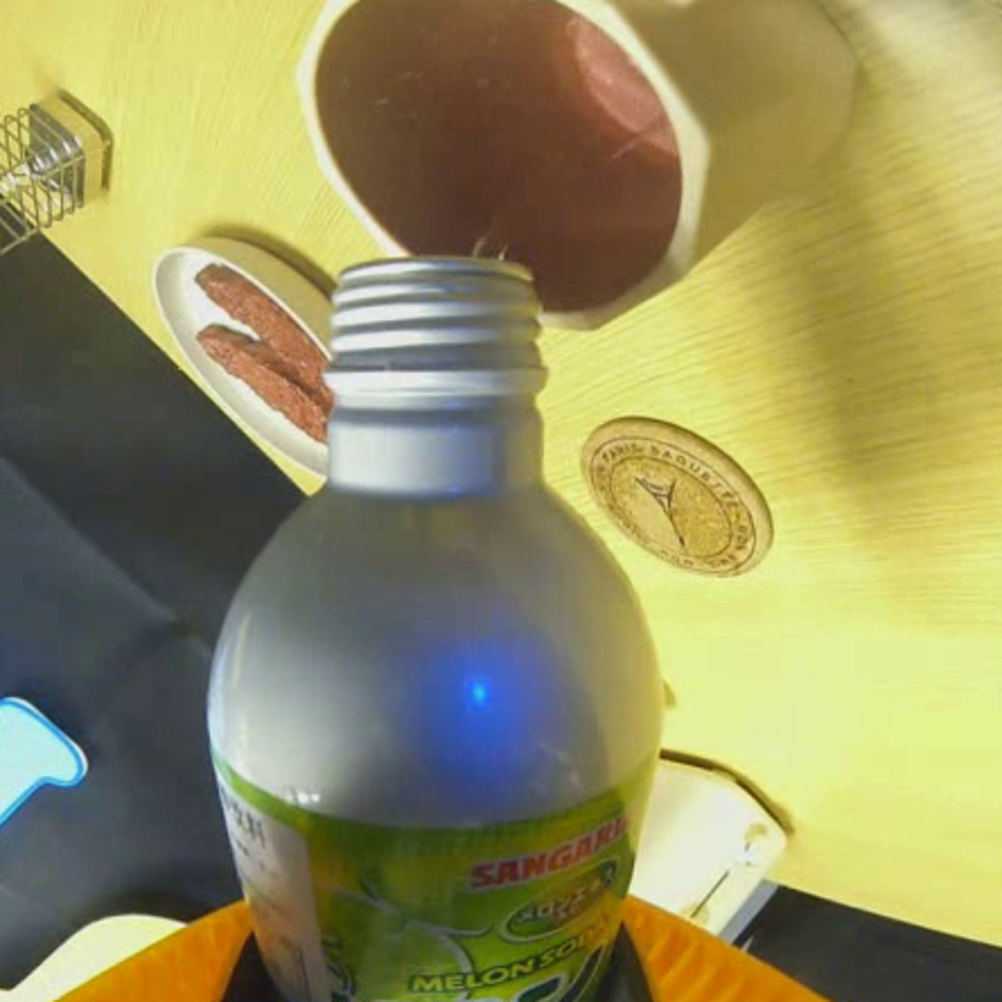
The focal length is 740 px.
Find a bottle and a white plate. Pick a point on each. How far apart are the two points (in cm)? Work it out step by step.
Bottle: at (438, 743), depth ≈ 7.9 cm
White plate: at (190, 314), depth ≈ 46.2 cm
Gap in the image plane ≈ 31.4 cm
Depth gap = 46.2 - 7.9 = 38.3 cm
Distance = sqrt(gap in the image plane^2 + depth gap^2) = sqrt(31.4^2 + 38.3^2) = 49.5 cm
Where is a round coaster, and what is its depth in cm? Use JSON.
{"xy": [675, 495], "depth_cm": 31.5}
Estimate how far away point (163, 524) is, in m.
0.663
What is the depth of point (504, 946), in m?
0.091
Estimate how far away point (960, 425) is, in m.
0.194
